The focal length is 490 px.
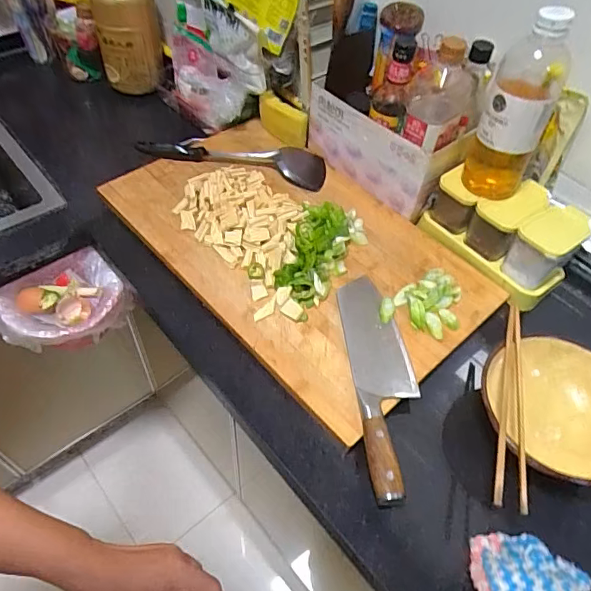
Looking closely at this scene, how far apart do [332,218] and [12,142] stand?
1.833ft

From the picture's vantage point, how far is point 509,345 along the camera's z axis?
1.925 feet

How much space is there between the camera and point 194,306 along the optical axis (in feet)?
2.19

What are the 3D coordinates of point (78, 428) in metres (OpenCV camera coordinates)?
(-0.586, 0.360, 1.329)

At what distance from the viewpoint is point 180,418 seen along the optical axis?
1.26m

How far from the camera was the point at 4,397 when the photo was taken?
133.2 centimetres

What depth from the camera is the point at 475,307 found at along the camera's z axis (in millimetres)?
675

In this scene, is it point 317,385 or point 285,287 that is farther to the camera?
point 285,287

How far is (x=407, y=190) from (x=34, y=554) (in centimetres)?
63.5

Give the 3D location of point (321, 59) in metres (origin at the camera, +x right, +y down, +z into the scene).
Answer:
(0.043, -0.388, 0.808)

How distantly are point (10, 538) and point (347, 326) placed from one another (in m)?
0.43

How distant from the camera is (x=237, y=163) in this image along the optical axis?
80.9 cm

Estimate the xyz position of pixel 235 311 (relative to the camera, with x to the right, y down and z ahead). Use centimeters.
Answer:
(-7.9, 2.1, 64.8)

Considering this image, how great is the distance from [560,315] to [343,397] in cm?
42.0

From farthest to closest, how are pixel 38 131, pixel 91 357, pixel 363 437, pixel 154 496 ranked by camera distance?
pixel 91 357 → pixel 154 496 → pixel 38 131 → pixel 363 437

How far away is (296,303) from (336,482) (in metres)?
0.23

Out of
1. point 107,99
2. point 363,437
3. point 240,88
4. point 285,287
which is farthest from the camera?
point 107,99

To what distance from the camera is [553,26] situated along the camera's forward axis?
1.812ft

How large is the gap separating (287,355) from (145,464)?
2.620ft

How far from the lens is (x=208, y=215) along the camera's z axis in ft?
2.40

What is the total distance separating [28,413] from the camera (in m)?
1.33

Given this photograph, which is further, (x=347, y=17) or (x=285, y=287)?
(x=347, y=17)

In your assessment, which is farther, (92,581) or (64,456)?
(64,456)
